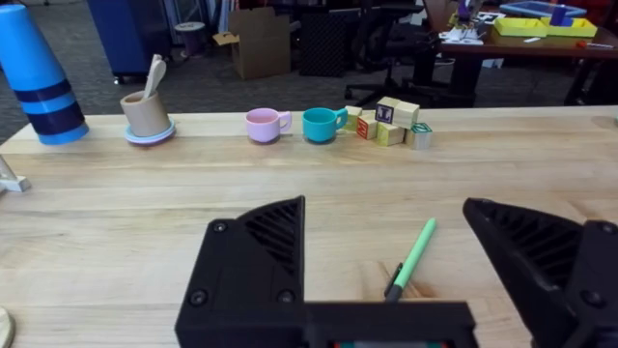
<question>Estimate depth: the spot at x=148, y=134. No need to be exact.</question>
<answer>22in</answer>
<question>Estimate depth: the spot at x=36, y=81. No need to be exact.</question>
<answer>20in</answer>
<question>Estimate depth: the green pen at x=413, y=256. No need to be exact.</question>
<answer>14in</answer>
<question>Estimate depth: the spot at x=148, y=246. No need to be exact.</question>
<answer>15in</answer>
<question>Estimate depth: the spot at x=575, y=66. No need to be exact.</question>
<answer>123in</answer>
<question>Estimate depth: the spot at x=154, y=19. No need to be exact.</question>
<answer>126in</answer>
